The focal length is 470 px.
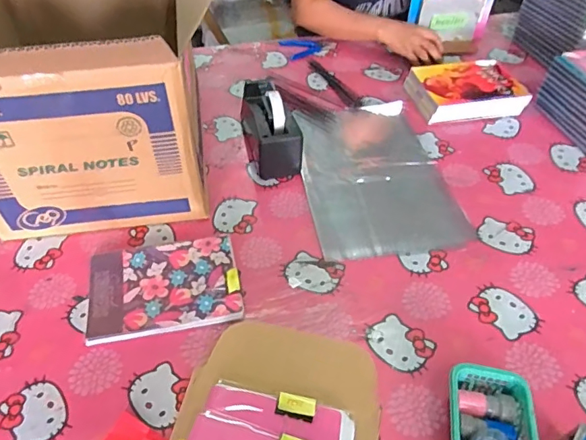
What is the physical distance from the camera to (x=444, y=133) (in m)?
0.994

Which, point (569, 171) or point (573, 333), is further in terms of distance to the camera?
point (569, 171)

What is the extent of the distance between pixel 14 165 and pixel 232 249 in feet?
1.113

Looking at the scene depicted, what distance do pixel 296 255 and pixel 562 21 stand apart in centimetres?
90.0

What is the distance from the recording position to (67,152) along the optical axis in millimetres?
645

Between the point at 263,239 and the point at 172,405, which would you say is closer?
the point at 172,405

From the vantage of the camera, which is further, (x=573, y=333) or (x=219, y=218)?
(x=219, y=218)

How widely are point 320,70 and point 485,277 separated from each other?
678 mm

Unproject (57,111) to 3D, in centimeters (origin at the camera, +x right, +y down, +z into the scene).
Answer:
(-30.5, -14.1, 59.4)

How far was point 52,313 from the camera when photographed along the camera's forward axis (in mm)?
672

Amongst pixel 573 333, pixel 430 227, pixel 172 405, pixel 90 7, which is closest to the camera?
pixel 172 405

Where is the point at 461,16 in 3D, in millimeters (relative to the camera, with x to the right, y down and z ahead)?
(437, -529, 1265)

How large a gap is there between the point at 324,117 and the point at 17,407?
2.495 ft

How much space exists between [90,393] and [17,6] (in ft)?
2.492

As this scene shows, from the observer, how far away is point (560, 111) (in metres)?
1.014

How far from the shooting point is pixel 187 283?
705mm

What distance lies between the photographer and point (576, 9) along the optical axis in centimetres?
111.2

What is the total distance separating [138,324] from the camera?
649 millimetres

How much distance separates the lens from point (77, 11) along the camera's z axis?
36.29 inches

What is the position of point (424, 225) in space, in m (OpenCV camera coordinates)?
(0.219, 0.010, 0.811)

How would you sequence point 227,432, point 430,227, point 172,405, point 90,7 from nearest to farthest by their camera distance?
point 227,432 → point 172,405 → point 430,227 → point 90,7

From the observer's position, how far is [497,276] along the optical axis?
2.470ft

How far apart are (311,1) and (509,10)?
564 millimetres
